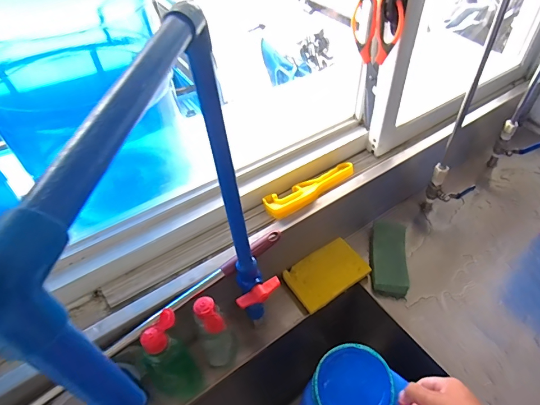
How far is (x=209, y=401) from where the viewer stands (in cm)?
120.5

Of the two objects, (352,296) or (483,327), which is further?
(352,296)

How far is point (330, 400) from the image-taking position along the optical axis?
1.774 feet

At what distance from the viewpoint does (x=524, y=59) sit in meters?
0.939

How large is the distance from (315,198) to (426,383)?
1.133 ft

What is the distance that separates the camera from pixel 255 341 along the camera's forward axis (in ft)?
2.430

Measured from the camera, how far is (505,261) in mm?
726

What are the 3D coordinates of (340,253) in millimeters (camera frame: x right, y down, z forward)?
(142, 102, 734)

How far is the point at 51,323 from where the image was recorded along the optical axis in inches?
6.42

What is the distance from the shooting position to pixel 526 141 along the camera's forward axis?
103.3 centimetres

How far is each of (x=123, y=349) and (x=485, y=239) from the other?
70.7cm

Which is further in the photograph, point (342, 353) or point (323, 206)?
point (323, 206)

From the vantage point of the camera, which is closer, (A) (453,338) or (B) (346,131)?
(A) (453,338)

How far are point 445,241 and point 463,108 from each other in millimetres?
289

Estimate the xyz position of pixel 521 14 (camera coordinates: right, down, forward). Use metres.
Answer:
(0.701, -0.524, 0.952)

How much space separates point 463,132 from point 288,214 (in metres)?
0.571

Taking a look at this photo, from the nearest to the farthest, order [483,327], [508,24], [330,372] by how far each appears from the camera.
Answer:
[330,372]
[483,327]
[508,24]

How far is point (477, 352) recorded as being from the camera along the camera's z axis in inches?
24.02

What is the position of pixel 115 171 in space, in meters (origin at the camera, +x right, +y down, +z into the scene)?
(-0.274, -0.056, 0.741)

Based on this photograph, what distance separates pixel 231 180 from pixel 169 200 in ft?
0.888

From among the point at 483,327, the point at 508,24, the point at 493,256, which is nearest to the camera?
the point at 483,327

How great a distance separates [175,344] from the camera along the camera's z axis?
1.807 feet

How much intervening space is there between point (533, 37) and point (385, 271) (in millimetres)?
785
